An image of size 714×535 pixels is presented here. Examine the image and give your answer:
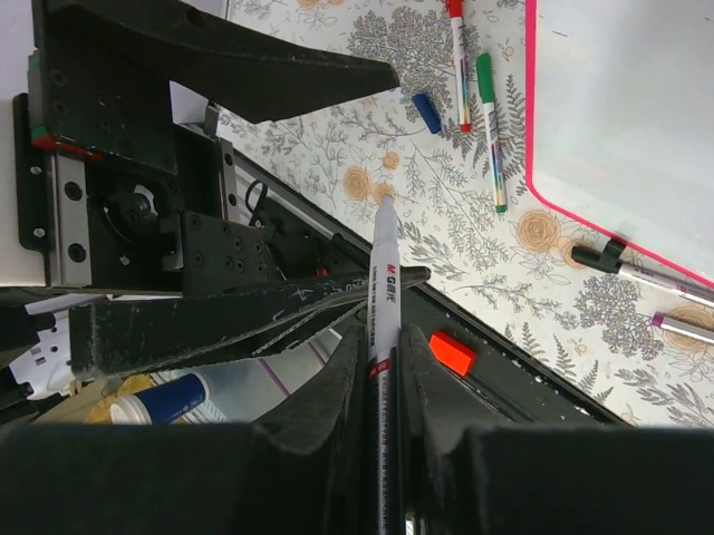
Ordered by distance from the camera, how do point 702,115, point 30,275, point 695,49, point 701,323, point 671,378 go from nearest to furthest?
point 30,275
point 695,49
point 702,115
point 701,323
point 671,378

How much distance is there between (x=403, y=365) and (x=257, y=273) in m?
0.127

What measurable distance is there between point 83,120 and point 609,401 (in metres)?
0.454

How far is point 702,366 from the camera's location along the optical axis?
373mm

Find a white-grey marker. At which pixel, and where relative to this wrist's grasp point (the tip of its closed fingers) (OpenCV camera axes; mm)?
[385,269], offset (1, -19, 9)

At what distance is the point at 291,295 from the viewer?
0.563 ft

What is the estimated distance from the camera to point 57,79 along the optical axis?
15.3 cm

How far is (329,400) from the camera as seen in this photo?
8.7cm

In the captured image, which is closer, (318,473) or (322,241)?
(318,473)

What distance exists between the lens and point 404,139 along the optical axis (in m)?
0.503

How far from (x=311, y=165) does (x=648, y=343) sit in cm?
41.1

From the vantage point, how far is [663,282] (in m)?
0.370

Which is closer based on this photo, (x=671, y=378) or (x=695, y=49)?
(x=695, y=49)

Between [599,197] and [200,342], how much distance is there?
308mm

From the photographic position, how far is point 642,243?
1.175 ft

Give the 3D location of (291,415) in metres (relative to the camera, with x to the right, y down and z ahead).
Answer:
(-0.011, 0.024, 0.080)

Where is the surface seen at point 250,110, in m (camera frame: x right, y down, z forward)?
(-0.047, -0.070, 0.220)

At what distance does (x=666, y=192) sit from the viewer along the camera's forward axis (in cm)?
29.2
